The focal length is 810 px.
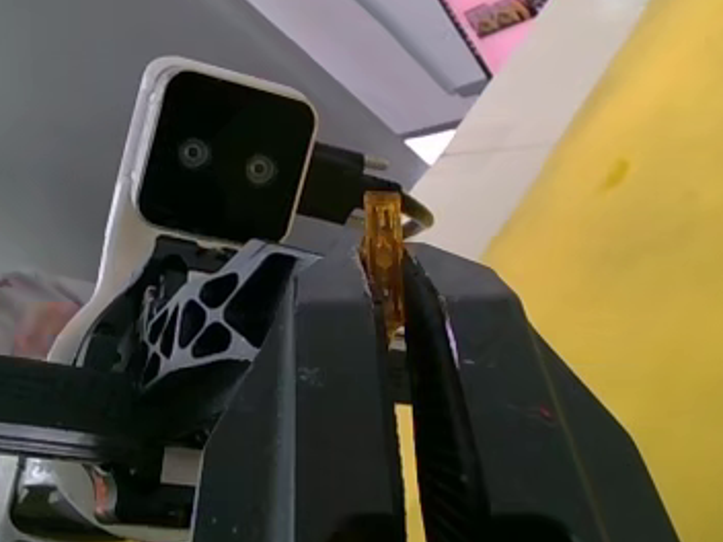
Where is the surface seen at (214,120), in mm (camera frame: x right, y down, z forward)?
(-37, -38, 197)

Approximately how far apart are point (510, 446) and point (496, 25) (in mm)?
1151

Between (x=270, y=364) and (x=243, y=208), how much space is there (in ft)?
0.446

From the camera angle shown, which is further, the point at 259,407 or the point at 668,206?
the point at 668,206

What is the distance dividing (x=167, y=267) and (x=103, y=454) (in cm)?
4.5

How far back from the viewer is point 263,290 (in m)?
0.120

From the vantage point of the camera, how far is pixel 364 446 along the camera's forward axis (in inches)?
2.50

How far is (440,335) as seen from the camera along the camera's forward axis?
0.253ft

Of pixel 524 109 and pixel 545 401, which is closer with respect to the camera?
pixel 545 401

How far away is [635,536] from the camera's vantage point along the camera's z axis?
6.3 centimetres

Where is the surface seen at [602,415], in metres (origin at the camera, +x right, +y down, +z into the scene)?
(0.020, 0.012, 0.071)

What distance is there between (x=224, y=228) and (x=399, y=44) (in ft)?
4.504

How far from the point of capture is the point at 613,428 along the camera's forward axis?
0.071 meters

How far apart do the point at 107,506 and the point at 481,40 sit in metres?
1.129

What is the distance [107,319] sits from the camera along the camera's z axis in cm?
17.7

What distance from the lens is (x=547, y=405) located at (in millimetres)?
70

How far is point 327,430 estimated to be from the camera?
0.064 meters

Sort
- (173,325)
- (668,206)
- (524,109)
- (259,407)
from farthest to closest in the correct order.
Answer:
(524,109) > (668,206) > (173,325) > (259,407)

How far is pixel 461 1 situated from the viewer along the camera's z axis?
1.141m

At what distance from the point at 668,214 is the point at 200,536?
0.344m

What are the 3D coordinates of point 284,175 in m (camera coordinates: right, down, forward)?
(-0.020, -0.025, 0.206)

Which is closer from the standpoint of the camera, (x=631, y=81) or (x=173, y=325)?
(x=173, y=325)

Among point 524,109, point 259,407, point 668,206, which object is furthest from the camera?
point 524,109
